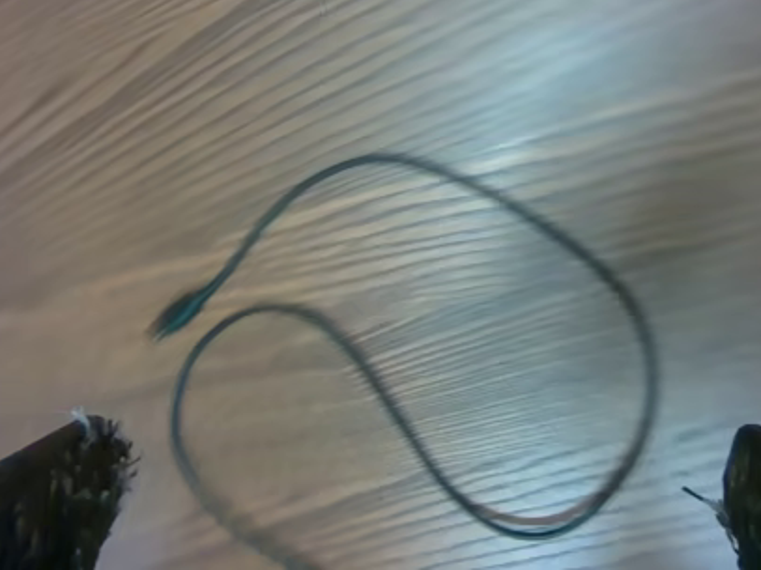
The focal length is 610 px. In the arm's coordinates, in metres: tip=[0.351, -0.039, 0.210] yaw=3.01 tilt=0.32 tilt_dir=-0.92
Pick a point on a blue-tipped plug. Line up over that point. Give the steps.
Blue-tipped plug: at (184, 309)
Where the gripper would land: (536, 215)
Error right in the picture ≈ -0.210 m
Error up in the picture ≈ -0.068 m
Picture right, in the arm's axes = (cos(yaw), sin(yaw)) = (cos(3.01), sin(3.01)) = (-0.991, 0.131)
Picture up, in the arm's axes = (-sin(yaw), cos(yaw)) = (-0.131, -0.991)
Move = error right · picture right + error up · picture up = -0.210 · (-0.991, 0.131) + (-0.068) · (-0.131, -0.991) = (0.217, 0.040) m
Target = tip + move = (0.351, -0.039) + (0.217, 0.040) = (0.568, 0.001) m
Distance to move = √(0.217² + 0.040²) = 0.221 m
Lined up to begin with (within 0.02 m)? 0.221 ≥ 0.02, so no
